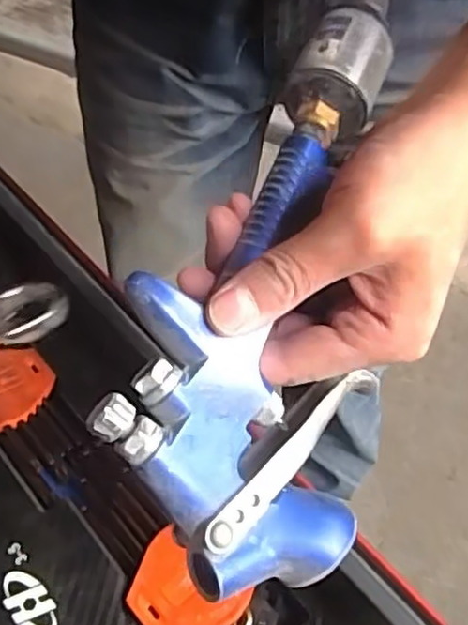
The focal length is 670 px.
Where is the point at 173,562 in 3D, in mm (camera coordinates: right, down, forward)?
(-30, 126, 321)

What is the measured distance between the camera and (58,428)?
1.272ft

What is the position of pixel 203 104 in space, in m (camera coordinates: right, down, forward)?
(-0.024, -0.154, 0.541)

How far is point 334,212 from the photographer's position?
0.23 m

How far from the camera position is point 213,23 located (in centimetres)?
49.1

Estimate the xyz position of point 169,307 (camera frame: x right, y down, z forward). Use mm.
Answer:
(-22, 0, 229)

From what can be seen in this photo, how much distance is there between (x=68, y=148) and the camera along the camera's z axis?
1.88 meters

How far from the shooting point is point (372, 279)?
238 mm

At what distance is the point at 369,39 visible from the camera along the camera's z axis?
0.981ft

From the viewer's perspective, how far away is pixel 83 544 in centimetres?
33.5

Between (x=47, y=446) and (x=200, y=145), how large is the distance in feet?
0.97

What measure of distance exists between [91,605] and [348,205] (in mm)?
227

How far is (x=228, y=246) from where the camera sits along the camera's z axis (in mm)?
258

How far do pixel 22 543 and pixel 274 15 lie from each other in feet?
1.26

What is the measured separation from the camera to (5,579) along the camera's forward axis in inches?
12.69
